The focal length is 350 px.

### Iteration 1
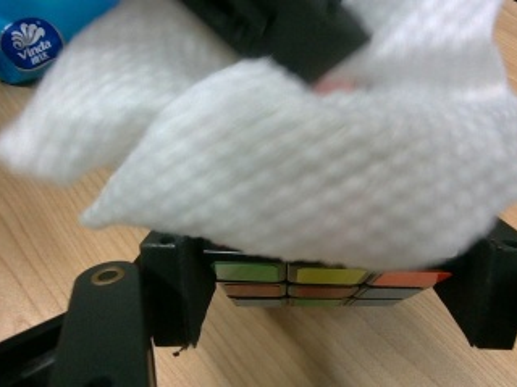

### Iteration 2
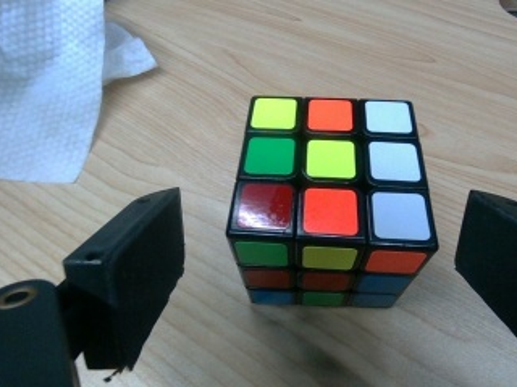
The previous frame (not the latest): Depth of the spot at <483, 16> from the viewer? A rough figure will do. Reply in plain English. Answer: 7 cm from the camera.
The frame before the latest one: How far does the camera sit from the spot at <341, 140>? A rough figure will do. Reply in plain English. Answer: About 6 cm from the camera.
